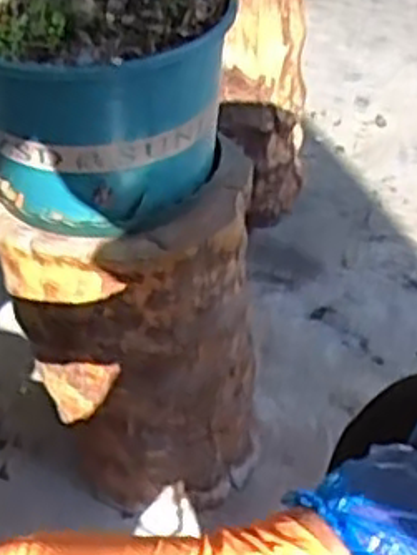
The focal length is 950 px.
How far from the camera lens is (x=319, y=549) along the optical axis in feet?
0.94

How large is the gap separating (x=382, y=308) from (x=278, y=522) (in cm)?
80.1

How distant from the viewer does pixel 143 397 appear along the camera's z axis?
788mm

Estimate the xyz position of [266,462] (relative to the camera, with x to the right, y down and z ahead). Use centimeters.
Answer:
(5.5, 17.7, 91.7)

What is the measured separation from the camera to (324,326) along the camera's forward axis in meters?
1.06

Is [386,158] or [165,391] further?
[386,158]

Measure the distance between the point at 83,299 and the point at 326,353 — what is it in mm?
388

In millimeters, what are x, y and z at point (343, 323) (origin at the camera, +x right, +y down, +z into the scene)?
(147, 50, 1062)

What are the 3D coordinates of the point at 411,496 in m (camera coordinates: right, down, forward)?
(0.062, 0.067, 0.298)

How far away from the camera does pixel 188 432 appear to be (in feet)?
2.70

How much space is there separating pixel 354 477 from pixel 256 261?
83.3 centimetres

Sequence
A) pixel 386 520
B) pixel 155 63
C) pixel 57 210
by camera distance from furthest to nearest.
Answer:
1. pixel 57 210
2. pixel 155 63
3. pixel 386 520

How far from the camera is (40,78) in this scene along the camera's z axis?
23.98 inches

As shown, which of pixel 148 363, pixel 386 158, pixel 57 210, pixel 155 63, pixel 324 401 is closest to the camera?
pixel 155 63

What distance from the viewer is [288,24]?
1052 mm

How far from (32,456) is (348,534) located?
700 millimetres

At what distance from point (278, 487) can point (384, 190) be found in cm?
49.4

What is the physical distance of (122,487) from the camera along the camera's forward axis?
85.9 cm

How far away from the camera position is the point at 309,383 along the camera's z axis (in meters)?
1.00

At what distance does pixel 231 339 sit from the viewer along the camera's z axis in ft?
2.63

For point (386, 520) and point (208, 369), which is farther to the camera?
point (208, 369)

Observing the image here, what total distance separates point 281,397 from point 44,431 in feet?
0.81

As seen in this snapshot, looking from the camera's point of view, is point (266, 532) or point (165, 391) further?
point (165, 391)
